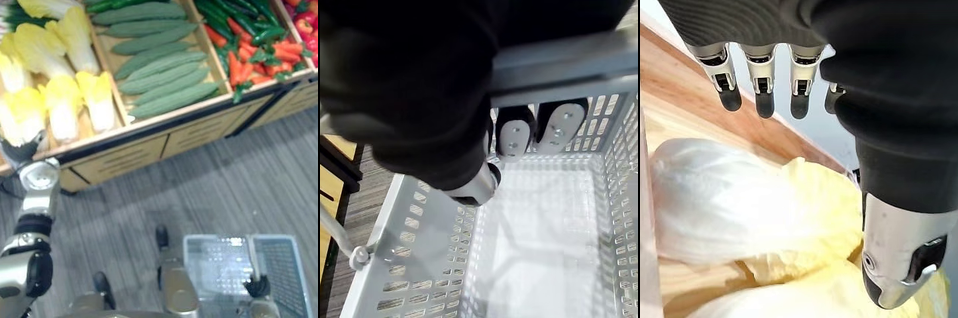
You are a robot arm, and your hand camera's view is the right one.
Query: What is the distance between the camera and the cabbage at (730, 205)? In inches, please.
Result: Estimated at 5.9 inches.
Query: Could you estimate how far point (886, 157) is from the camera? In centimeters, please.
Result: 6.7 centimeters or so.
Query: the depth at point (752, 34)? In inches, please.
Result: 3.2 inches, roughly.
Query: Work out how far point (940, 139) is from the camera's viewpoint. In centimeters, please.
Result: Roughly 5.5 centimeters.
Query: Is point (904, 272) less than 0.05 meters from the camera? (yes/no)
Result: no
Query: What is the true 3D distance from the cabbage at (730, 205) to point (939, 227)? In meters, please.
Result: Straight line: 0.118 meters.
